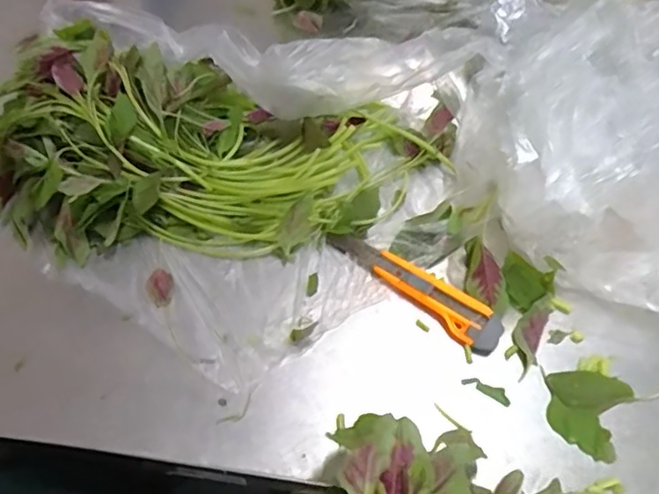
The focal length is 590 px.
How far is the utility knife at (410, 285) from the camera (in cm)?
57.8
